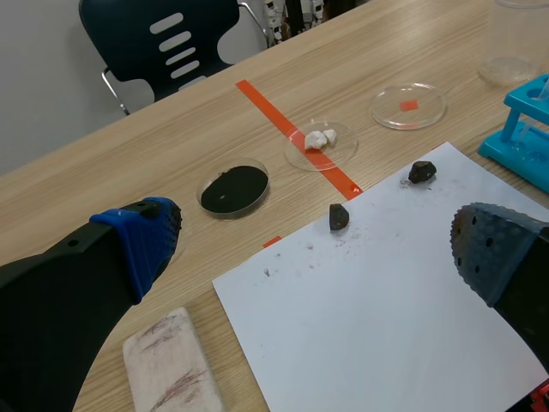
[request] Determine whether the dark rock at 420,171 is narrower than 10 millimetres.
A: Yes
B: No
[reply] B: No
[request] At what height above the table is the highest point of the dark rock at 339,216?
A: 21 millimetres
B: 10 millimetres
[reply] A: 21 millimetres
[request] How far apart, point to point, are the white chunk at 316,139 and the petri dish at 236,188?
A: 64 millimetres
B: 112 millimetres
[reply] B: 112 millimetres
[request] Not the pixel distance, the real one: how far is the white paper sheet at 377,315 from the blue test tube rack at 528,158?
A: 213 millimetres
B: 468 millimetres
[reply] A: 213 millimetres
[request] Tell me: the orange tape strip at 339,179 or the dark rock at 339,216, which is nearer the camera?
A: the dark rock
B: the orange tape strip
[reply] A: the dark rock
